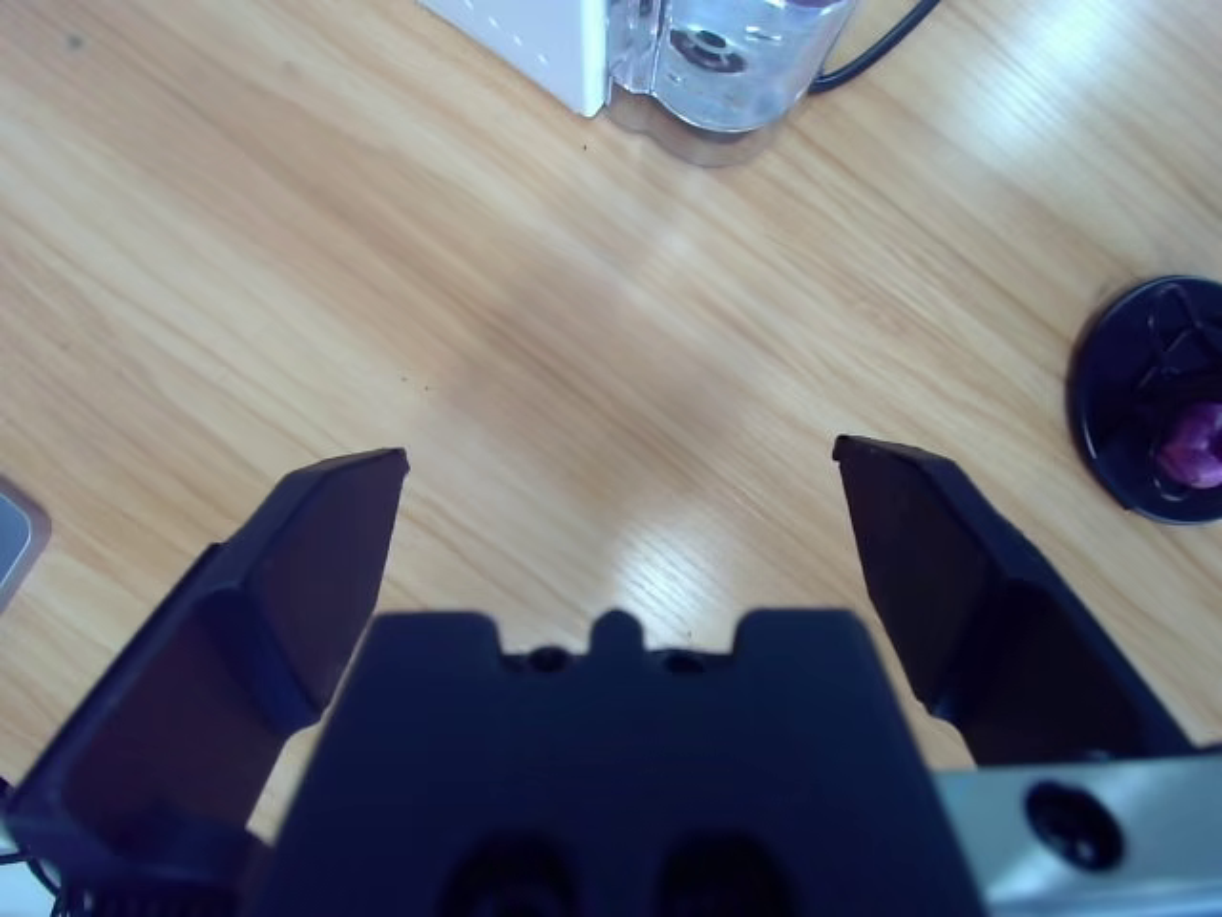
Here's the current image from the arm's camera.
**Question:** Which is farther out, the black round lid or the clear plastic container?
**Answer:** the black round lid

